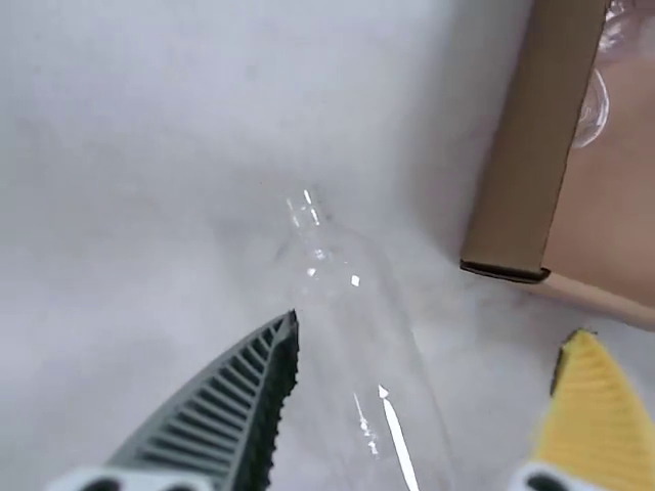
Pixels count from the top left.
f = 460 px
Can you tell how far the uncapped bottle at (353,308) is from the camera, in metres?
Roughly 0.178m.
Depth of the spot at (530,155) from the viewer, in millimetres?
It's 156mm away.
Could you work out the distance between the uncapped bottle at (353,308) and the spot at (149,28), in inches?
About 4.9in, straight-line.
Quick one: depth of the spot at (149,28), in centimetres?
Approximately 16.2cm.
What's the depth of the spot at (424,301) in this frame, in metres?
Looks like 0.184m.
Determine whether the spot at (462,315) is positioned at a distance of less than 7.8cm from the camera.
no
